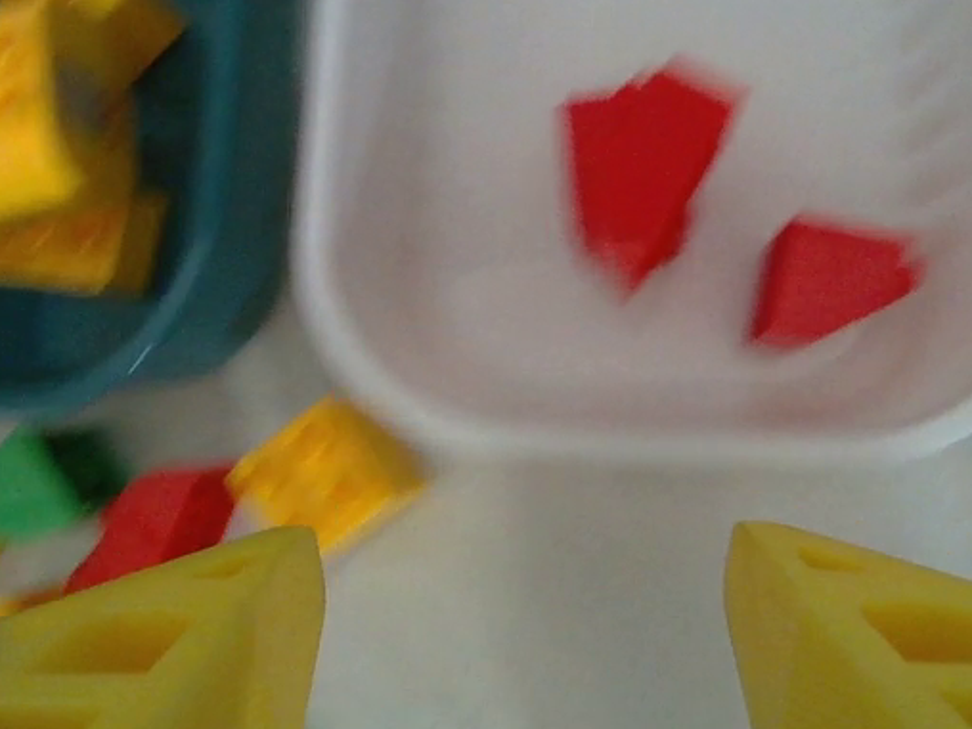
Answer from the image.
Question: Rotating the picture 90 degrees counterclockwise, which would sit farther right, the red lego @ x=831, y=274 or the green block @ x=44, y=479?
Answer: the green block

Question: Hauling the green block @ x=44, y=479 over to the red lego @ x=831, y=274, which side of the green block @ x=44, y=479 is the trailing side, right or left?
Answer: left

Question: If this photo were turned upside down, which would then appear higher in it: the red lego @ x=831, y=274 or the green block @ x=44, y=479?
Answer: the green block

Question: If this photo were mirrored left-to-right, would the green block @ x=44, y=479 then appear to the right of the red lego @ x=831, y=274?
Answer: yes

